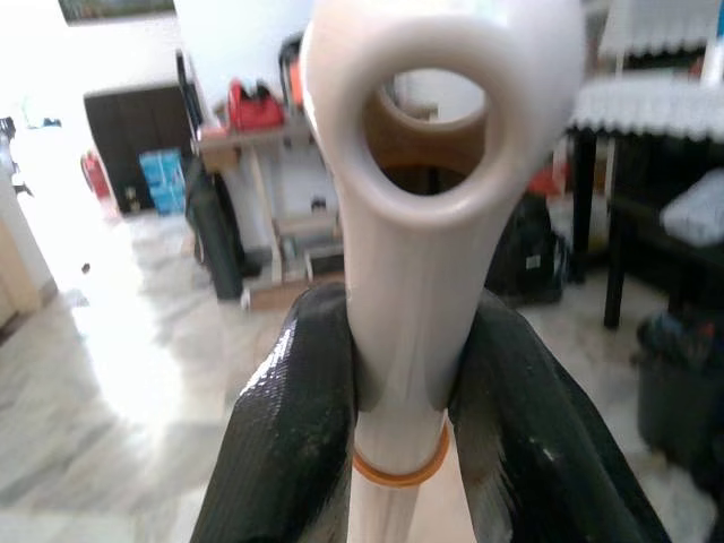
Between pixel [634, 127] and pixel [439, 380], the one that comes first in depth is pixel [439, 380].
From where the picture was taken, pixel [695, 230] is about 1024 mm away.
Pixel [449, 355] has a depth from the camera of 76 mm.
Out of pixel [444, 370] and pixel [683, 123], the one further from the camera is pixel [683, 123].
